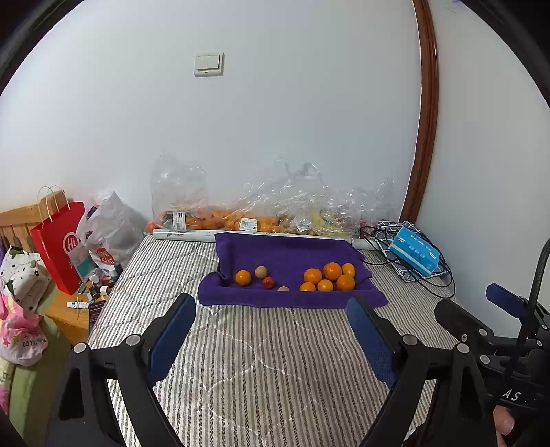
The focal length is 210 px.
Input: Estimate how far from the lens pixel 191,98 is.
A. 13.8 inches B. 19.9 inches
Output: B
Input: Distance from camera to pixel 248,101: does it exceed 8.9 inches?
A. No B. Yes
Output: B
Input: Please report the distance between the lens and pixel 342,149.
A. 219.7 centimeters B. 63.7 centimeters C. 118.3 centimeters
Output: B
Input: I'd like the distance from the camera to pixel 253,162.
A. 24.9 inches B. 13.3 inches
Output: A
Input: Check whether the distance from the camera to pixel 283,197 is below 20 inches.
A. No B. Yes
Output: A
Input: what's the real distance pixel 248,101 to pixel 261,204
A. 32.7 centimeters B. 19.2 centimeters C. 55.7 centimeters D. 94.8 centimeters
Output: A
